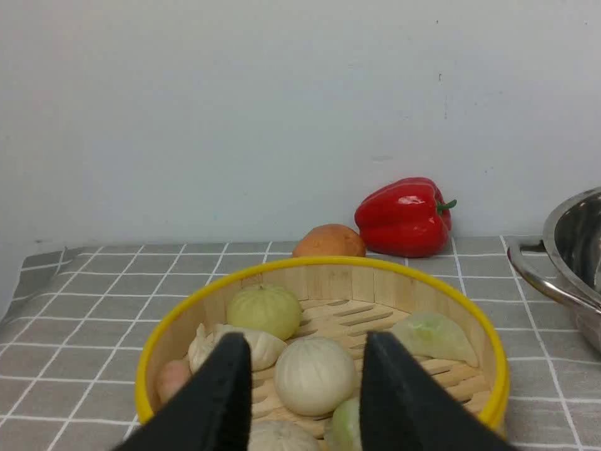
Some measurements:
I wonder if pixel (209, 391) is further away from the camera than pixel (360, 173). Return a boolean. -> false
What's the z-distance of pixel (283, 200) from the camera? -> about 59.5 centimetres
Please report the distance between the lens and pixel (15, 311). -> about 52.8 centimetres
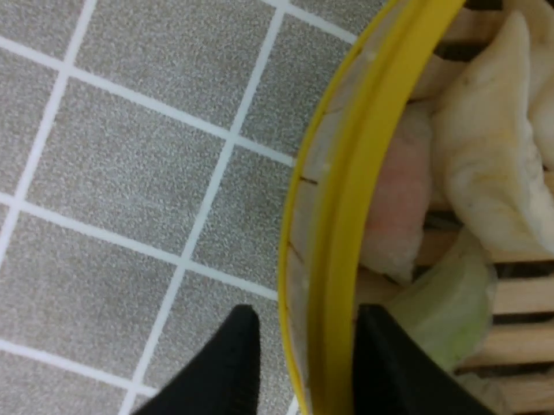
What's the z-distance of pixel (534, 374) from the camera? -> about 13.6 centimetres
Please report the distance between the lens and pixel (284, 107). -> about 14.6 centimetres
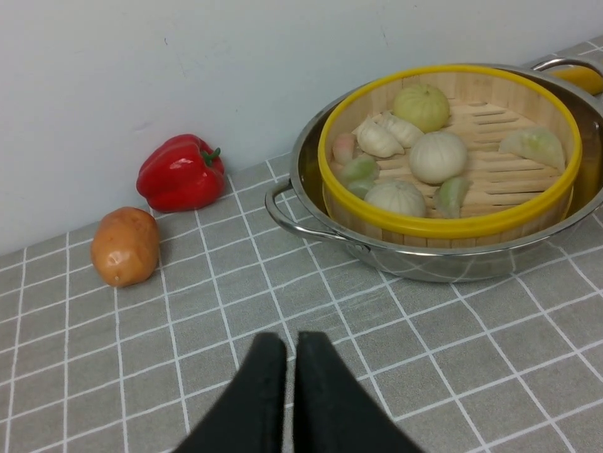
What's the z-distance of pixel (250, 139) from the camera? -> about 64.5 centimetres
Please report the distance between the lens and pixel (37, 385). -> about 47.2 centimetres
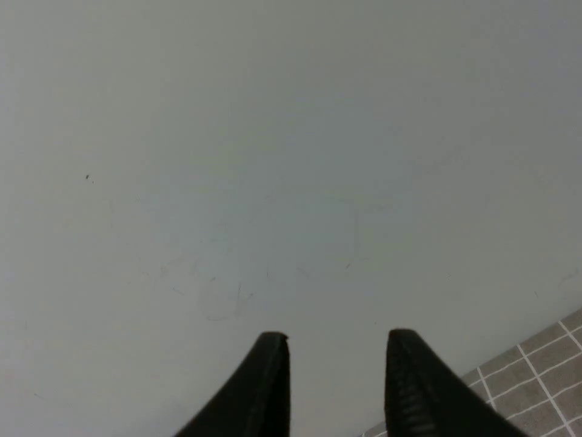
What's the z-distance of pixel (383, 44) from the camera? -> about 47.9 centimetres
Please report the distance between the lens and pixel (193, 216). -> about 54.6 centimetres
